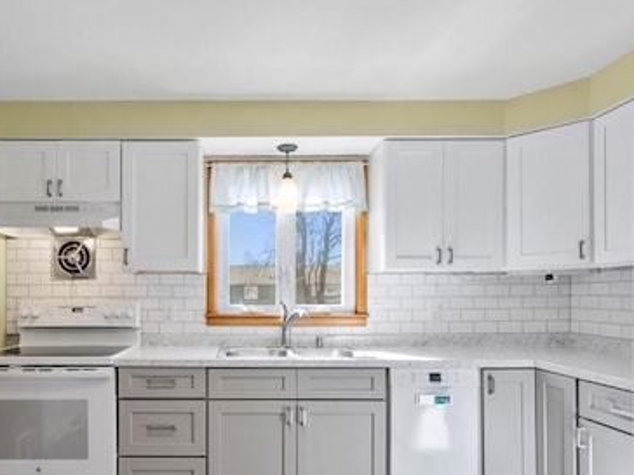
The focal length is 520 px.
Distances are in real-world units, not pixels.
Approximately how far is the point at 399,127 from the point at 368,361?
139 cm

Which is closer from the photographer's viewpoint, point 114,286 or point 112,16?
point 112,16

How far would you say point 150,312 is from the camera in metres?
3.25

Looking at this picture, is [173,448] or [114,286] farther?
[114,286]

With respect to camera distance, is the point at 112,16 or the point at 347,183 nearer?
the point at 112,16

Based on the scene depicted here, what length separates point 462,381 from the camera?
9.34 feet

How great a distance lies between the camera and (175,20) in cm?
220

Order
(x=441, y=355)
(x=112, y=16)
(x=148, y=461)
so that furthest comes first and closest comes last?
(x=441, y=355) > (x=148, y=461) > (x=112, y=16)

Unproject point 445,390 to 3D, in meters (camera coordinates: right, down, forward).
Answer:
(0.66, 0.81, 2.83)

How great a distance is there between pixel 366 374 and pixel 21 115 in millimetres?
2473

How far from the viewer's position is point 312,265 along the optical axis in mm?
3588

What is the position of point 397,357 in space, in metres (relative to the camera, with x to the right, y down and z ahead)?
(0.43, 0.66, 2.91)

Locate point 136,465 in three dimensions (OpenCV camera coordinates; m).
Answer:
(-0.94, 1.20, 2.55)

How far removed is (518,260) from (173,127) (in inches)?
84.1

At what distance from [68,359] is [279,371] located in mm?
1116

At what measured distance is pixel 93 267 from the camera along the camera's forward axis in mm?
3186

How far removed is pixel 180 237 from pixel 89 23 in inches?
49.3

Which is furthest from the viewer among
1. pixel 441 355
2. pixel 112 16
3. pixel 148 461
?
pixel 441 355

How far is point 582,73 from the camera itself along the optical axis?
10.1 feet

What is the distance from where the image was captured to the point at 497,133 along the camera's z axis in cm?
336

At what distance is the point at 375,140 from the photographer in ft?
10.9

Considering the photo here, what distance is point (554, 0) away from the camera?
2312mm

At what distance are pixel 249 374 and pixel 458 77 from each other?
192 cm
